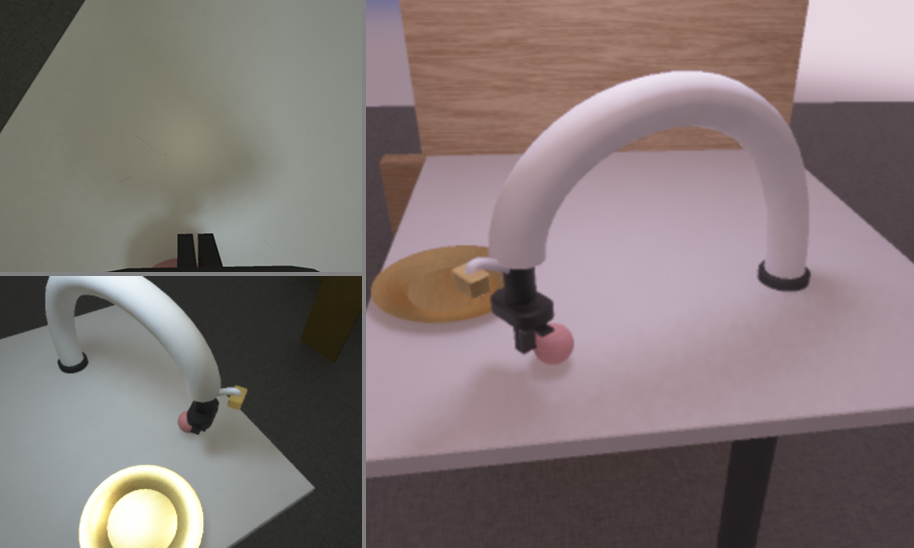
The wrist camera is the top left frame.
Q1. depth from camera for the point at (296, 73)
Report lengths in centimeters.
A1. 15.1 cm

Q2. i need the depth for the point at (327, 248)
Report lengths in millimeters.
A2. 157 mm

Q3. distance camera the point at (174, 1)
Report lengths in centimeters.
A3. 15.0 cm

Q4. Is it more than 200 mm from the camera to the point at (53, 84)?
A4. no

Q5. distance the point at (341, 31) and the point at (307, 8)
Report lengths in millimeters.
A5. 25 mm

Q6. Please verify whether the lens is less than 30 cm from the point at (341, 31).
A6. yes

